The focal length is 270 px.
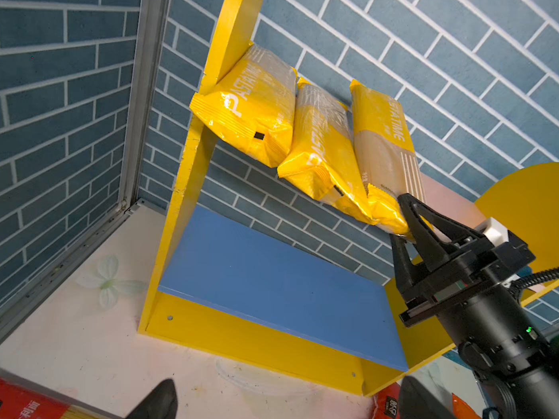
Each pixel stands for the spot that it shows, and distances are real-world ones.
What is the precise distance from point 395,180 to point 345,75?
12.73 inches

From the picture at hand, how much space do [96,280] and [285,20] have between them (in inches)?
21.77

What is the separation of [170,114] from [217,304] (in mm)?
402

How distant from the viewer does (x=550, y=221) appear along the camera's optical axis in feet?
1.272

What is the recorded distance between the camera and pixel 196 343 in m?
0.490

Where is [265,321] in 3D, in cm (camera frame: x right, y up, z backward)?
(-2.3, -17.6, -43.3)

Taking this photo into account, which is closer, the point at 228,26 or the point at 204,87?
the point at 228,26

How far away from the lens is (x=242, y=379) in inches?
19.25

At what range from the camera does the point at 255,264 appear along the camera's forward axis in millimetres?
511

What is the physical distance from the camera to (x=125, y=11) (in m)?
0.456

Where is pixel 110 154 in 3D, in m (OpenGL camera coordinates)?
(-0.356, 0.105, -0.586)

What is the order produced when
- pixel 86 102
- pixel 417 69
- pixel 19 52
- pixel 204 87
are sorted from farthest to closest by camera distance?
1. pixel 417 69
2. pixel 86 102
3. pixel 19 52
4. pixel 204 87

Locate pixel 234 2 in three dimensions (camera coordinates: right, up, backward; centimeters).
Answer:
(-3.4, 14.6, -22.0)

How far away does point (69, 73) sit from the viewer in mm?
399

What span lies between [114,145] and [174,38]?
238 mm

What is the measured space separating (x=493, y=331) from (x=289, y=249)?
0.435 meters

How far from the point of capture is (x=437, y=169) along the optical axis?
0.564 m

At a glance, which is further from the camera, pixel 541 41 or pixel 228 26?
pixel 541 41

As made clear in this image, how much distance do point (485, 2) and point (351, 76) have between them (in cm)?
21.1

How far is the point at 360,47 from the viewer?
1.593 ft

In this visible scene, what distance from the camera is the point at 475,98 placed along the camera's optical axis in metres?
0.491

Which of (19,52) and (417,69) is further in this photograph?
(417,69)

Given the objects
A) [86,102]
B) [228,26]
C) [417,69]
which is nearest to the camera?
[228,26]
